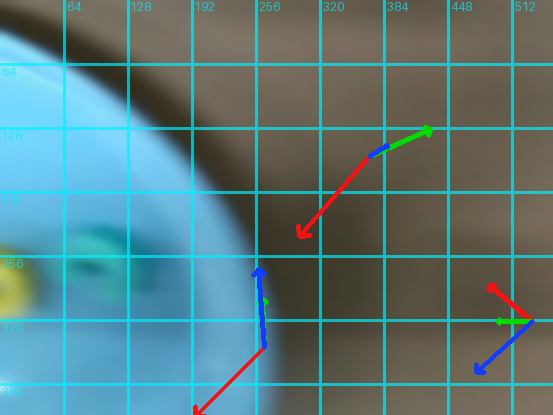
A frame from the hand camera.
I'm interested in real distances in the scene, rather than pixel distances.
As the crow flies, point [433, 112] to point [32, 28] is 11.2 cm.
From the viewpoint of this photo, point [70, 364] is 24.0 cm away.
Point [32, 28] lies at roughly 19.1 cm from the camera.
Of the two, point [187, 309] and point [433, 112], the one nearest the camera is point [433, 112].
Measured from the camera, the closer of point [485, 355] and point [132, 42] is point [132, 42].
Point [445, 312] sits 21.6 cm from the camera.
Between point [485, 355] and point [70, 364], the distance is 14.1 cm.
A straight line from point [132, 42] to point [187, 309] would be 8.3 cm long.
